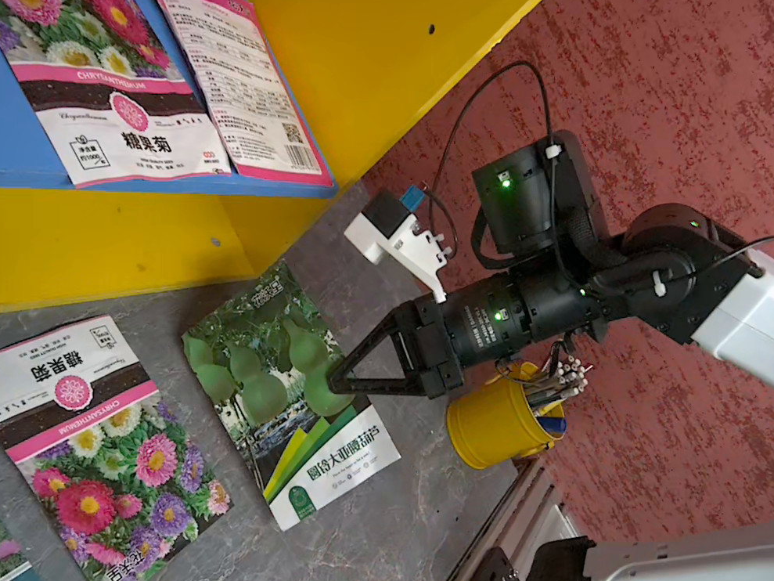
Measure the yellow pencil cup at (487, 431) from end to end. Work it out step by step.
Real size ≈ 10.8 cm
Opposite edges: (455, 450), (530, 409)
Apparent size = √((530 − 455)² + (450 − 409)²) = 85 px
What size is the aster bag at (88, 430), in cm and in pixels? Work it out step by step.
Real size ≈ 17.1 cm
Opposite edges: (29, 340), (171, 557)
Apparent size = √((171 − 29)² + (557 − 340)²) = 259 px
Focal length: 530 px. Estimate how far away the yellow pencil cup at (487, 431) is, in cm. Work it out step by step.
Distance from the camera = focal length × real size / apparent size = 530 × 10.8 / 85 = 67.3 cm
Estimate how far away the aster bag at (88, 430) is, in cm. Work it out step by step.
Distance from the camera = focal length × real size / apparent size = 530 × 17.1 / 259 = 35.0 cm
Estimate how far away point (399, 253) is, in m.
0.390
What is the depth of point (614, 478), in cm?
76.4
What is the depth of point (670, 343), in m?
0.677
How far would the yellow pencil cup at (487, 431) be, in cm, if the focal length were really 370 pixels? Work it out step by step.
Distance from the camera = focal length × real size / apparent size = 370 × 10.8 / 85 = 47.0 cm
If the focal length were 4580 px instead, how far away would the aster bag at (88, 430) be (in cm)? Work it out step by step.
Distance from the camera = focal length × real size / apparent size = 4580 × 17.1 / 259 = 302.4 cm
